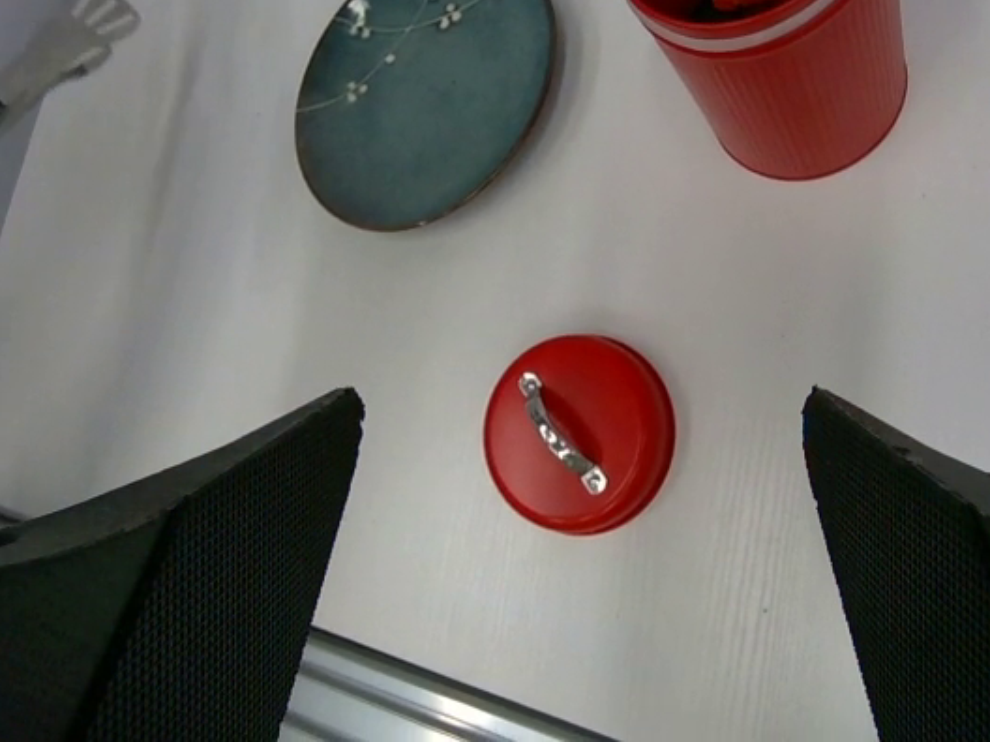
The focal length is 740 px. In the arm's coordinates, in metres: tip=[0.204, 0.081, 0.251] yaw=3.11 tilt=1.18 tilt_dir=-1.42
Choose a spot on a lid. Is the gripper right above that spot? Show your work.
Lid: at (580, 413)
Where the gripper would land: (782, 459)
Offset right in the image ~ -0.100 m
Offset up in the image ~ 0.026 m
Image right, in the arm's axes = (cos(yaw), sin(yaw)) = (cos(3.11), sin(3.11)) = (-1.000, 0.032)
Image up, in the arm's axes = (-sin(yaw), cos(yaw)) = (-0.032, -1.000)
Move = offset right * image right + offset up * image up = -0.100 * (-1.000, 0.032) + 0.026 * (-0.032, -1.000) = (0.099, -0.029) m
Goal = tip + move = (0.204, 0.081) + (0.099, -0.029) = (0.303, 0.052) m
Distance to move = sqrt(0.099**2 + (-0.029)**2) = 0.103 m
Lined up (within 0.02 m)? 0.103 >= 0.02, so no
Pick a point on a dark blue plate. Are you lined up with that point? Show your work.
Dark blue plate: at (430, 72)
Where the gripper would land: (782, 459)
Offset right in the image ~ -0.220 m
Offset up in the image ~ 0.266 m
Image right, in the arm's axes = (cos(yaw), sin(yaw)) = (cos(3.11), sin(3.11)) = (-1.000, 0.032)
Image up, in the arm's axes = (-sin(yaw), cos(yaw)) = (-0.032, -1.000)
Move = offset right * image right + offset up * image up = -0.220 * (-1.000, 0.032) + 0.266 * (-0.032, -1.000) = (0.211, -0.273) m
Goal = tip + move = (0.204, 0.081) + (0.211, -0.273) = (0.415, -0.192) m
Distance to move = sqrt(0.211**2 + (-0.273)**2) = 0.345 m
Lined up (within 0.02 m)? 0.345 >= 0.02, so no
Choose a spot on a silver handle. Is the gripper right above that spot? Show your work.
Silver handle: at (591, 474)
Where the gripper would land: (782, 459)
Offset right in the image ~ -0.093 m
Offset up in the image ~ -0.007 m
Image right, in the arm's axes = (cos(yaw), sin(yaw)) = (cos(3.11), sin(3.11)) = (-1.000, 0.032)
Image up, in the arm's axes = (-sin(yaw), cos(yaw)) = (-0.032, -1.000)
Move = offset right * image right + offset up * image up = -0.093 * (-1.000, 0.032) + (-0.007) * (-0.032, -1.000) = (0.093, 0.004) m
Goal = tip + move = (0.204, 0.081) + (0.093, 0.004) = (0.297, 0.085) m
Distance to move = sqrt(0.093**2 + 0.004**2) = 0.093 m
Lined up (within 0.02 m)? 0.093 >= 0.02, so no
